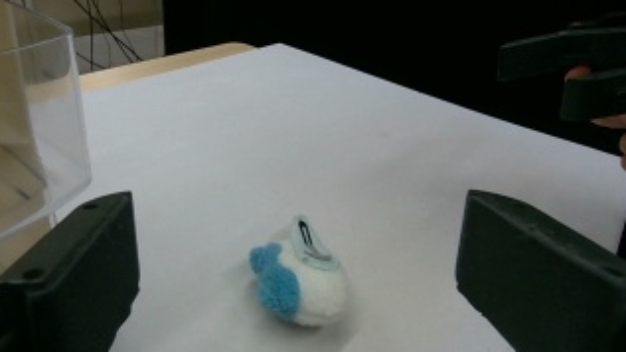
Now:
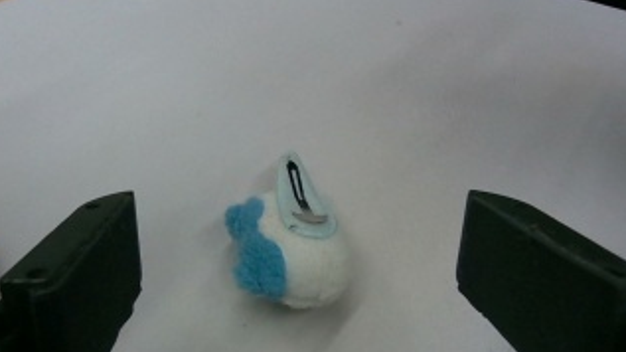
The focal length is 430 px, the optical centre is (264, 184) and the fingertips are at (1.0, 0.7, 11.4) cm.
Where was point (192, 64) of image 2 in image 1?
[220, 150]
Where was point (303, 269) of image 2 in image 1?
[313, 290]
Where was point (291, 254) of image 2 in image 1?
[304, 278]
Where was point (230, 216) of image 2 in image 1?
[254, 254]
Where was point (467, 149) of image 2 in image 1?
[444, 228]
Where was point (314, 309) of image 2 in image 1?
[321, 329]
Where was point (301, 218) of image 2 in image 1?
[311, 255]
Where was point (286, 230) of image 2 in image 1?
[299, 262]
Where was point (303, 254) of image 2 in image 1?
[313, 279]
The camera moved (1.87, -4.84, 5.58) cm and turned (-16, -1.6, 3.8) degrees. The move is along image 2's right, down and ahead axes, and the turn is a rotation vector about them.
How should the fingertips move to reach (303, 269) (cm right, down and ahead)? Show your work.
Match in image 1: (313, 290)
Lens distortion: small
With the camera's turn undone = (313, 290) rotated by (16, 1.6, -3.8) degrees = (327, 164)
Shift in y = 164 - 269 = -105 px
Pixels from centre = 164 - 184 = -20 px
Depth = (focal length * move down - pixels from centre * move ahead) / shift = (430 * (-4.84) - (-20) * 5.58) / (-105) = (-2081.2 - (-111.6)) / (-105) = -1969.6 / (-105) = 18.8 cm
Right of the camera = (x - centre x) * depth / focal length = (303 - 264) * 18.8 / 430 = 1.7 cm
Down from the camera = (y - centre y) * depth / focal length = (269 - 184) * 18.8 / 430 = 3.7 cm
From the fingertips = (right, down, depth) - fingertips = (1.7, 3.7, 18.8) - (1.0, 0.7, 11.4) = (0.7, 3.0, 7.4) cm
Is that point where the fingertips would close? no
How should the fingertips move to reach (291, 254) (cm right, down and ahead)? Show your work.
Match in image 1: (304, 278)
Lens distortion: small
With the camera's turn undone = (304, 278) rotated by (16, 1.6, -3.8) degrees = (317, 153)
Shift in y = 153 - 254 = -101 px
Pixels from centre = 153 - 184 = -31 px
Depth = (focal length * move down - pixels from centre * move ahead) / shift = (430 * (-4.84) - (-31) * 5.58) / (-101) = (-2081.2 - (-172.98)) / (-101) = -1908.22 / (-101) = 18.9 cm
Right of the camera = (x - centre x) * depth / focal length = (291 - 264) * 18.9 / 430 = 1.2 cm
Down from the camera = (y - centre y) * depth / focal length = (254 - 184) * 18.9 / 430 = 3.1 cm
From the fingertips = (right, down, depth) - fingertips = (1.2, 3.1, 18.9) - (1.0, 0.7, 11.4) = (0.2, 2.4, 7.5) cm
Is that point where the fingertips would close? no
